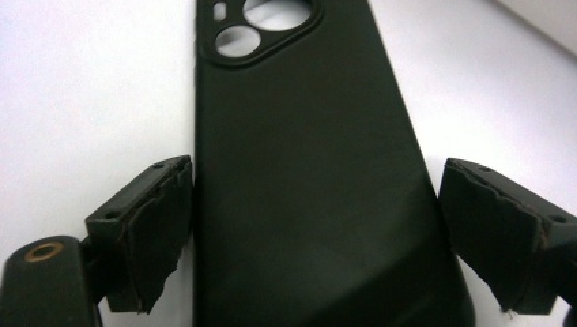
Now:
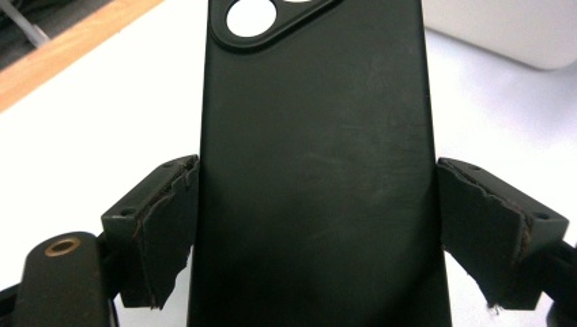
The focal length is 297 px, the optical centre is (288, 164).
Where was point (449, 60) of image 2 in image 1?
out of view
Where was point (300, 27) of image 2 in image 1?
moved
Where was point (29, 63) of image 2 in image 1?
out of view
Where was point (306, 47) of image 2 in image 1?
moved
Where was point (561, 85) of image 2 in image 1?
out of view
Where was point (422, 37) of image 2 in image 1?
moved
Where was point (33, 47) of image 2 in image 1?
out of view
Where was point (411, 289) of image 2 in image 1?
moved
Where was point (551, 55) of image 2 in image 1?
out of view
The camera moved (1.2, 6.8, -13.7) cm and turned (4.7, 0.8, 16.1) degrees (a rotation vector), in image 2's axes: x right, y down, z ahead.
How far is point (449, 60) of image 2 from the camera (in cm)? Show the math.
Same point in image 1: out of view, so can't triangulate
Depth by eye ≈ 24.2 cm
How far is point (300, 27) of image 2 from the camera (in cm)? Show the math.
Same point in image 1: it moved, so can't triangulate
Depth by eye ≈ 9.4 cm
